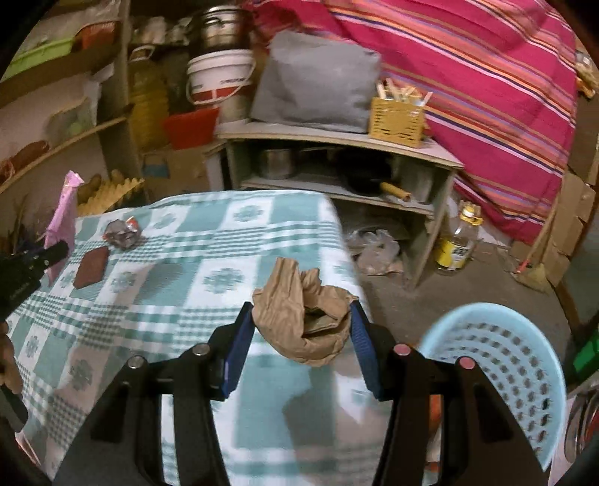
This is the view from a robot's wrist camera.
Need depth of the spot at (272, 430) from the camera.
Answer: around 136mm
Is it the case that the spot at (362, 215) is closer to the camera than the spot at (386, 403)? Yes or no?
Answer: no
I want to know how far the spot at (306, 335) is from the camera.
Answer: around 105mm
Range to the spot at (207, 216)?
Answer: around 380mm
